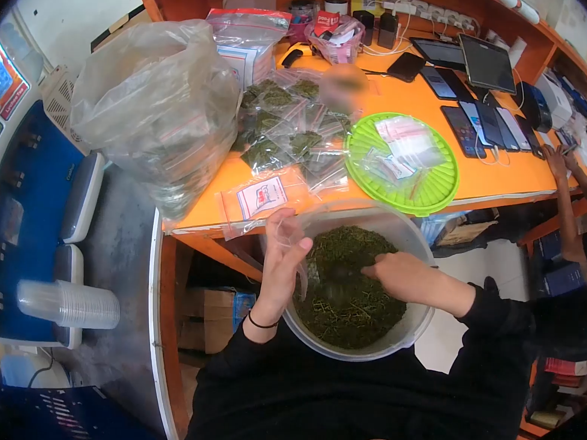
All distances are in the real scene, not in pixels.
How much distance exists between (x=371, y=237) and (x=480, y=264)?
119.0 centimetres

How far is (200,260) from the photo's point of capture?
984 millimetres

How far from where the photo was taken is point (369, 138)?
436 millimetres

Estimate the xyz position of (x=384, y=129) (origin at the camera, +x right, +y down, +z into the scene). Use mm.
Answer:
(189, -191, 435)

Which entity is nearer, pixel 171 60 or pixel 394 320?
pixel 171 60

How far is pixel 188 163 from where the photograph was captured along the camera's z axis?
0.34m

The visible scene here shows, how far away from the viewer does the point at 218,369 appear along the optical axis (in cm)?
31.6

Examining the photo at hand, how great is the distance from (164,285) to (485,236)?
142.7cm

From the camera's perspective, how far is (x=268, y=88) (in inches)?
17.20

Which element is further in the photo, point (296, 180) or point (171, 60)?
point (296, 180)

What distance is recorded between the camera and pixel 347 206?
1.260ft

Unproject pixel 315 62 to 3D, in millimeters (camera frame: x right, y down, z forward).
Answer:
(61, -455, 557)

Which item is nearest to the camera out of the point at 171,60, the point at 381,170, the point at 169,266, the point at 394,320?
the point at 171,60

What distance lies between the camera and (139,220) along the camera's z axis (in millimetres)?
442

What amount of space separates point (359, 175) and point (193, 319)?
0.93 m

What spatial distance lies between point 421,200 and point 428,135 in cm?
16.8

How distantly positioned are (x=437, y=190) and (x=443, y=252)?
818 millimetres

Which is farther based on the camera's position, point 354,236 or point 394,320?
point 354,236

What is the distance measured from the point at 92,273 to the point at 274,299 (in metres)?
0.51

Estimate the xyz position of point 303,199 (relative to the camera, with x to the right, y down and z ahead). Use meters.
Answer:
(0.016, -0.035, 0.395)

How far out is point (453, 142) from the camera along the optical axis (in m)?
0.41

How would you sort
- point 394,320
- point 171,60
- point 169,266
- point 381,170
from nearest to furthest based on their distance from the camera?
point 171,60, point 394,320, point 381,170, point 169,266

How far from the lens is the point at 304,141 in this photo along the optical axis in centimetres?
40.6
